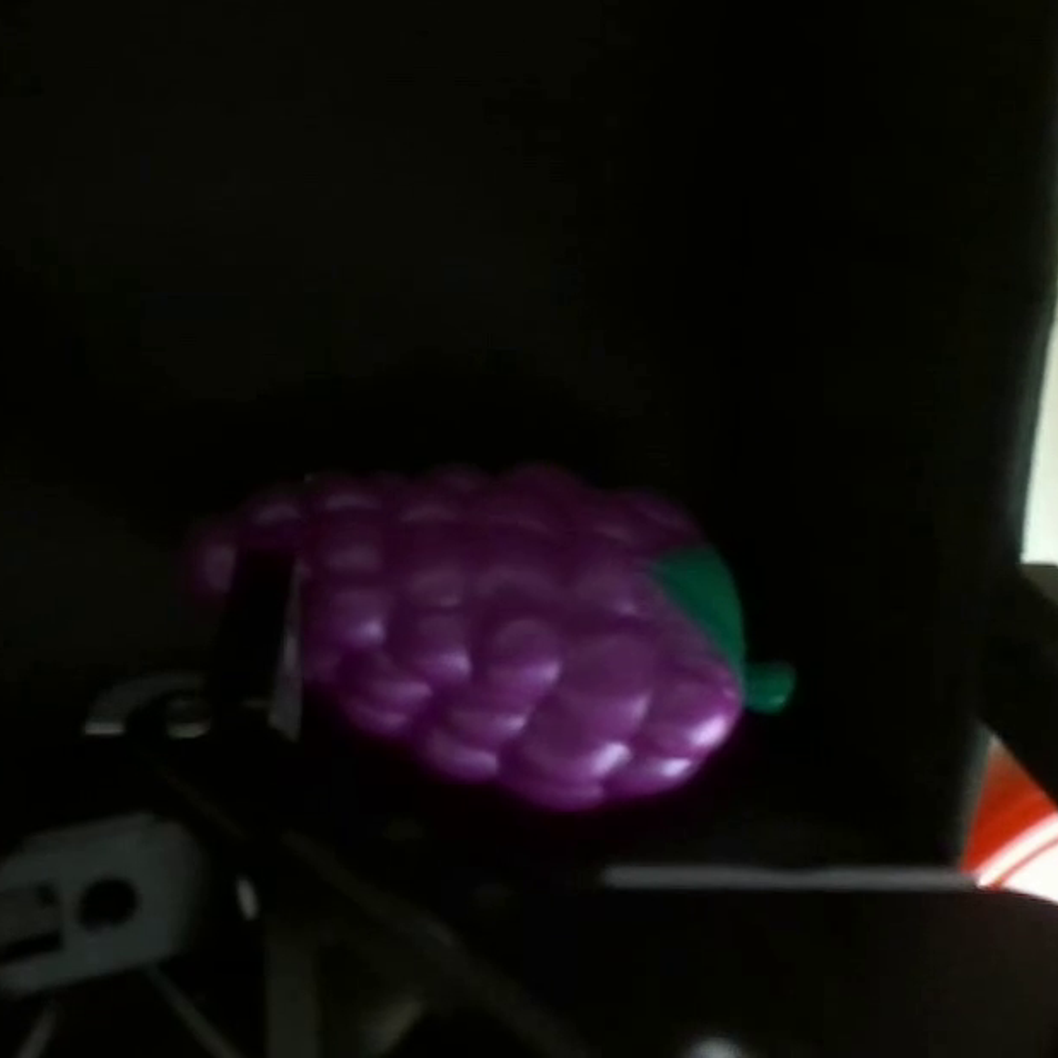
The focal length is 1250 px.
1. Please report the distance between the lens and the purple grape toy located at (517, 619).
6.4 in
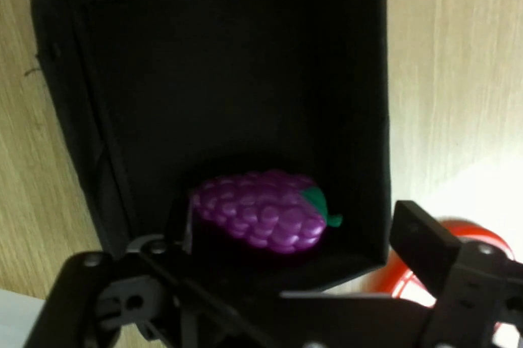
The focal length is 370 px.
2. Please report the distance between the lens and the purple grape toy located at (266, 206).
7.7 in
